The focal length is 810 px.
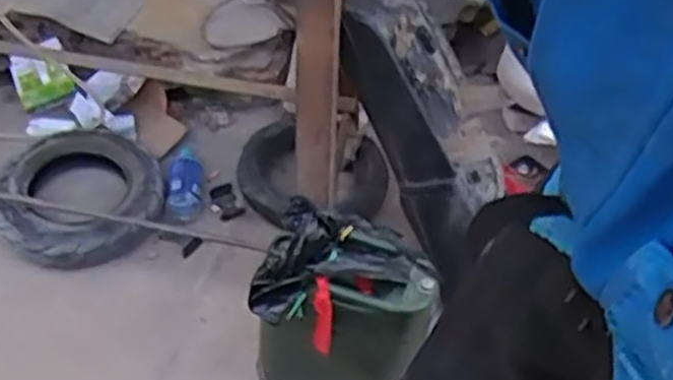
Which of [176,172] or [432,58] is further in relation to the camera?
[176,172]

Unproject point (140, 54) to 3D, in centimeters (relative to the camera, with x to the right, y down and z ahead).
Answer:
(-51.8, -35.8, 213.3)

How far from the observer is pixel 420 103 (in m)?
1.44

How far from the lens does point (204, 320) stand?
5.371 feet

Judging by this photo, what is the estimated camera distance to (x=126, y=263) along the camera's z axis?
5.735ft

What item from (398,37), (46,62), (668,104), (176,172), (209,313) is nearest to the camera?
(668,104)

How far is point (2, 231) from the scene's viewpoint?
69.31 inches

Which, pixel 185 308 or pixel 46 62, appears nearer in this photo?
pixel 185 308

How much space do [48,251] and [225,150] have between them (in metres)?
0.52

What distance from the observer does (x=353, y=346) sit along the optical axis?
1.44 metres

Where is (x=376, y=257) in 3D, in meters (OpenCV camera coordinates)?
(0.062, 0.107, 1.290)

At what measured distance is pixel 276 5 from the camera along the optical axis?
2215 mm

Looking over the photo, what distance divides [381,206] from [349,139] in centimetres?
17.4

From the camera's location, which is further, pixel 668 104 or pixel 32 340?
pixel 32 340

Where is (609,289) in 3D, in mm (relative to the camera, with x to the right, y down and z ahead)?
(118, 43, 355)

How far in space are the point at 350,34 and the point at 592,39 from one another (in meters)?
1.12

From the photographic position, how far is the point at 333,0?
1307 millimetres

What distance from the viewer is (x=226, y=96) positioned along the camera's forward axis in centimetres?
214.6

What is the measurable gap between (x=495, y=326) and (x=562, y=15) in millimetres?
543

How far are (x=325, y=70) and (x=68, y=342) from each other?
0.76m

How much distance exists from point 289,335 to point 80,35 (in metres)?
1.19

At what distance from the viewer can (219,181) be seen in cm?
193.3

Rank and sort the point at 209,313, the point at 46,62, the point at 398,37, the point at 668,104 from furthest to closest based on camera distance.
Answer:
the point at 46,62
the point at 209,313
the point at 398,37
the point at 668,104
